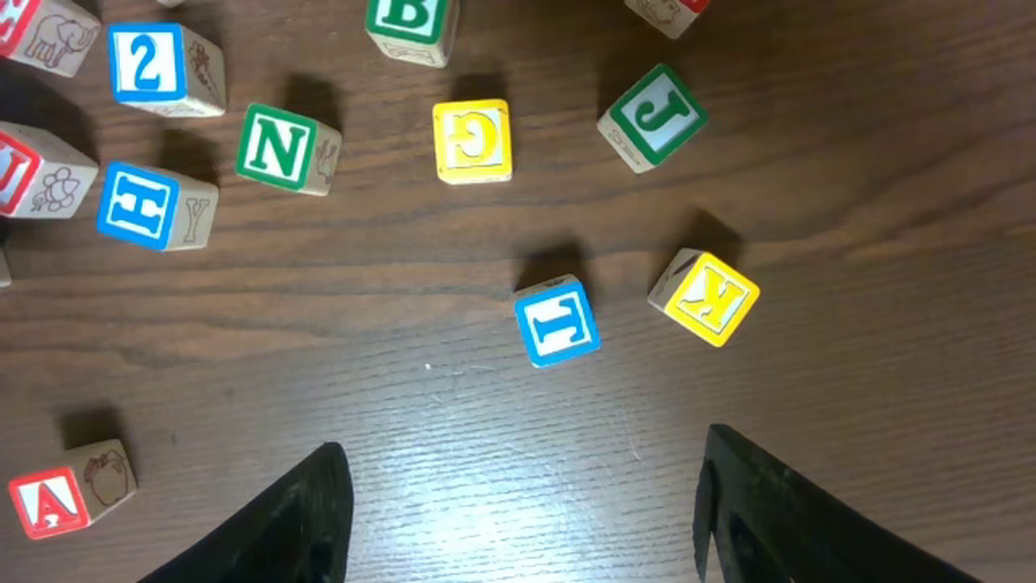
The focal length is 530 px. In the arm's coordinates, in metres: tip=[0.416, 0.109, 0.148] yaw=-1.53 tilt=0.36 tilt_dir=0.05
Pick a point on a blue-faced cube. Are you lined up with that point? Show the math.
Blue-faced cube: pixel (552, 305)
Going straight down, the gripper lands at: (516, 340)
Error right in the image ~ 0.015 m
Error up in the image ~ 0.019 m
Image right, in the arm's axes = (cos(yaw), sin(yaw)) = (cos(-1.53), sin(-1.53)) = (0.041, -0.999)
Image up, in the arm's axes = (-sin(yaw), cos(yaw)) = (0.999, 0.041)
Move = error right * image right + error up * image up = 0.015 * (0.041, -0.999) + 0.019 * (0.999, 0.041) = (0.020, -0.014) m
New position = tip + move = (0.416, 0.109) + (0.020, -0.014) = (0.436, 0.095) m
Distance to move = sqrt(0.020**2 + (-0.014)**2) = 0.024 m
Lined up (within 0.02 m)? 0.024 >= 0.02, so no
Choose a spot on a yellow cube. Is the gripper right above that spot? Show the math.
Yellow cube: pixel (473, 122)
Going straight down, the gripper lands at: (516, 340)
Error right in the image ~ -0.017 m
Error up in the image ~ 0.093 m
Image right, in the arm's axes = (cos(yaw), sin(yaw)) = (cos(-1.53), sin(-1.53)) = (0.041, -0.999)
Image up, in the arm's axes = (-sin(yaw), cos(yaw)) = (0.999, 0.041)
Move = error right * image right + error up * image up = -0.017 * (0.041, -0.999) + 0.093 * (0.999, 0.041) = (0.092, 0.021) m
New position = tip + move = (0.416, 0.109) + (0.092, 0.021) = (0.508, 0.130) m
Distance to move = sqrt(0.092**2 + 0.021**2) = 0.094 m
Lined up (within 0.02 m)? 0.094 >= 0.02, so no
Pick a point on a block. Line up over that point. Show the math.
Block: pixel (656, 115)
Going straight down, the gripper lands at: (516, 340)
Error right in the image ~ 0.056 m
Error up in the image ~ 0.096 m
Image right, in the arm's axes = (cos(yaw), sin(yaw)) = (cos(-1.53), sin(-1.53)) = (0.041, -0.999)
Image up, in the arm's axes = (-sin(yaw), cos(yaw)) = (0.999, 0.041)
Move = error right * image right + error up * image up = 0.056 * (0.041, -0.999) + 0.096 * (0.999, 0.041) = (0.098, -0.052) m
New position = tip + move = (0.416, 0.109) + (0.098, -0.052) = (0.514, 0.057) m
Distance to move = sqrt(0.098**2 + (-0.052)**2) = 0.111 m
Lined up before the move (within 0.02 m)? 0.111 >= 0.02, so no
